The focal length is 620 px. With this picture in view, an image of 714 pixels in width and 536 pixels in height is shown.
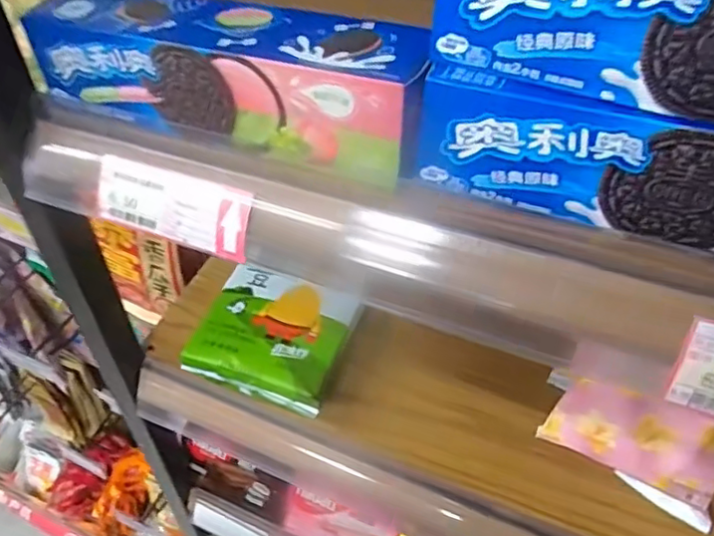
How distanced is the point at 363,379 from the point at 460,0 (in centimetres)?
34.3

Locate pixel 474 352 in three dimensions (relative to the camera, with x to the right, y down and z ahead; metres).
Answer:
(0.096, 0.072, 0.534)

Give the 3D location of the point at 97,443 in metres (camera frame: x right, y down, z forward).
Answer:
(-0.577, 0.390, 1.289)

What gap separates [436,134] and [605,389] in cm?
25.9

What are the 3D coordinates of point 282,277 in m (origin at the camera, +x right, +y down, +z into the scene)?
(-0.065, 0.008, 0.524)

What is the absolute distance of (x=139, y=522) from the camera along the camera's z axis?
49.63 inches

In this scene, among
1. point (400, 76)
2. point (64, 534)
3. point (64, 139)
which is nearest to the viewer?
point (400, 76)

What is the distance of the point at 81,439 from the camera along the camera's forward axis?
1258 mm

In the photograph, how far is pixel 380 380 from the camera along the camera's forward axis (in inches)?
20.62

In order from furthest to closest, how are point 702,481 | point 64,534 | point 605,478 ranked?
point 64,534, point 605,478, point 702,481

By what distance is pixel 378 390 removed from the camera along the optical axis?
0.521 m

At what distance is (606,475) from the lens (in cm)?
47.7

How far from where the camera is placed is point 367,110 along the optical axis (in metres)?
0.265

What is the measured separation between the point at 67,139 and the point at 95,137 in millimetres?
20

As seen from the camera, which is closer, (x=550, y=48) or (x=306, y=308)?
(x=550, y=48)

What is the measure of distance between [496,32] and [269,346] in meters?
0.292

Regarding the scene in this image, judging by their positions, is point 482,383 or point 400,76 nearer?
point 400,76

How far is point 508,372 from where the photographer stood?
0.528 m

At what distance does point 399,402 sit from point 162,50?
1.129ft

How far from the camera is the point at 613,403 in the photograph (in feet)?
1.439

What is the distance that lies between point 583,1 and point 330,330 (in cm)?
31.1

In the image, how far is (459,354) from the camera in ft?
1.748
